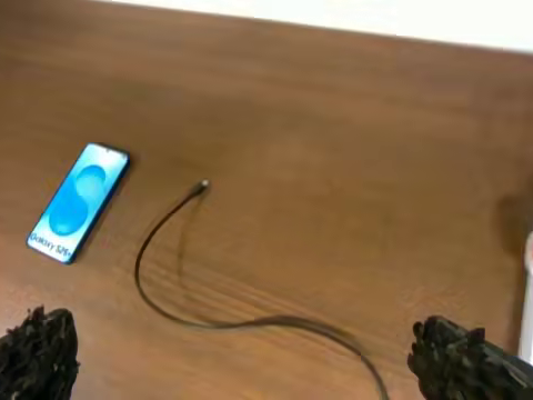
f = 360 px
**Quick one: depth of the phone at (70, 216)?
1. 461 millimeters 2. 792 millimeters**
1. 461 millimeters

**Could you tell me how long the phone at (70, 216) is in the real world?
1. 158 millimeters 2. 80 millimeters 3. 313 millimeters 4. 40 millimeters**
1. 158 millimeters

